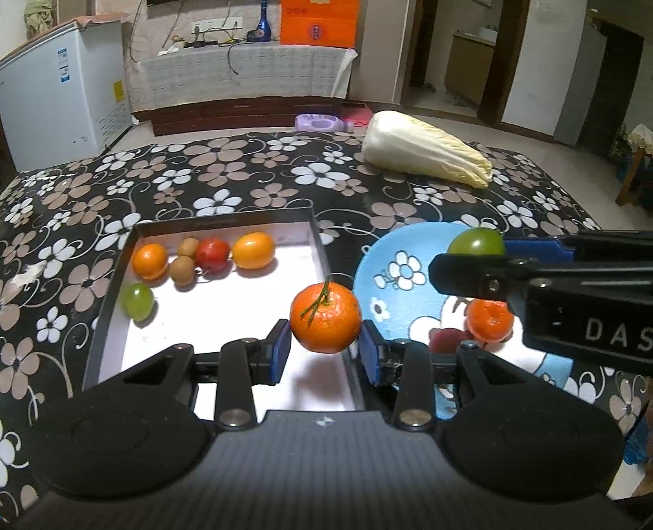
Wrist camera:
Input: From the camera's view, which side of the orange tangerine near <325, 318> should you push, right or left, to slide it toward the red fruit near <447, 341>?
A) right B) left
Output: B)
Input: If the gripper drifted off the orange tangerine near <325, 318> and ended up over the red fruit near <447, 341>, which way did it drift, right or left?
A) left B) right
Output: B)
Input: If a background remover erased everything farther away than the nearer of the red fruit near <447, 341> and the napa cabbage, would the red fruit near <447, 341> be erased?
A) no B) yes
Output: A)
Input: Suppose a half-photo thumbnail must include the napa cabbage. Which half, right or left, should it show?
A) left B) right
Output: B)
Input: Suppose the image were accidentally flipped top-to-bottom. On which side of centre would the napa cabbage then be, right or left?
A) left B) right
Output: B)
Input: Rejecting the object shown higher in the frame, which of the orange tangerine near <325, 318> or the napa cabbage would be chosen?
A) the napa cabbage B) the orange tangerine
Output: B)
